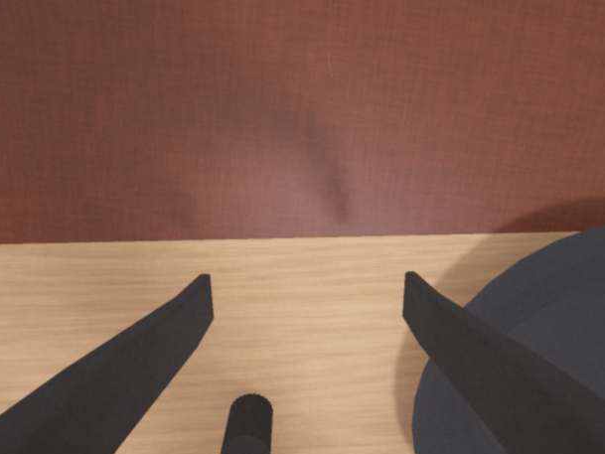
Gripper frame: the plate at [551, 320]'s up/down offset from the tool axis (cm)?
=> 4.4 cm down.
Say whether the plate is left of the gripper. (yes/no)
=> No.
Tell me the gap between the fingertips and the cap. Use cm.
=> Around 10.1 cm.
